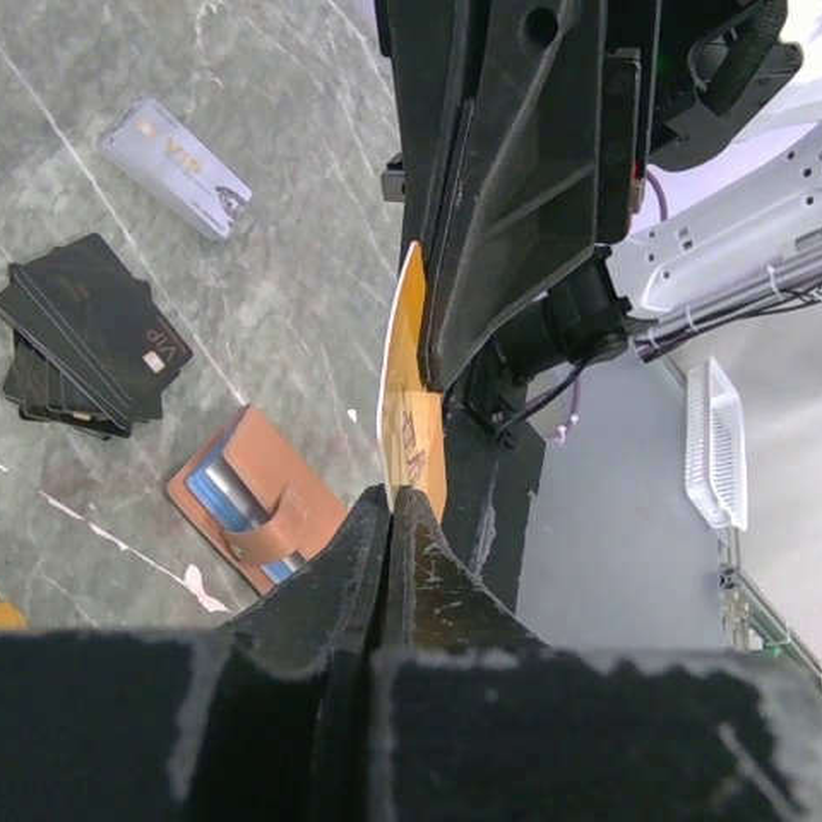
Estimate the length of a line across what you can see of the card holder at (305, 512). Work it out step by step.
Actual size ≈ 7.1 cm
Edges: (211, 544), (303, 459)
Apparent size = √((303 - 211)² + (544 - 459)²) = 125 px
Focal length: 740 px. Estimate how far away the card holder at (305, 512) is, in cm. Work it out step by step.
Distance = focal length · actual size / apparent size = 740 · 7.1 / 125 = 42.0 cm
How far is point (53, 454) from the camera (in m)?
0.357
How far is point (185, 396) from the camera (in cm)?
42.6
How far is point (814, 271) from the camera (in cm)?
83.8
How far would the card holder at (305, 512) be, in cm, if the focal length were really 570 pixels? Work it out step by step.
Distance = focal length · actual size / apparent size = 570 · 7.1 / 125 = 32.4 cm
